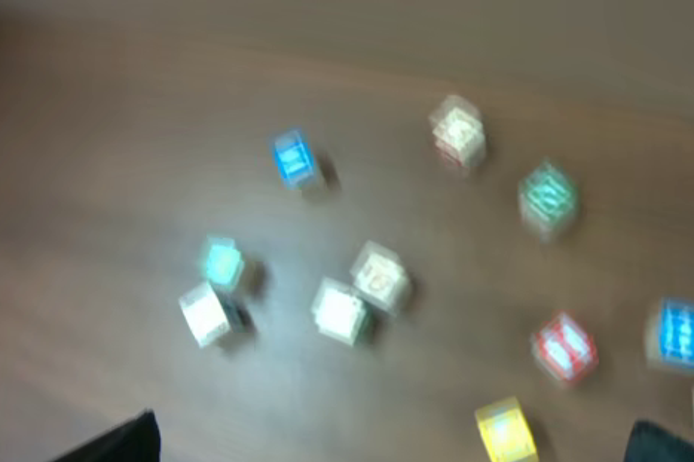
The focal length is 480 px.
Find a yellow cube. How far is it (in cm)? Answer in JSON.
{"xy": [504, 428], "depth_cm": 31.8}
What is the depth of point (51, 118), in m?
0.54
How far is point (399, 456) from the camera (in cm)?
35.5
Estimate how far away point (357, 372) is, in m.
0.38
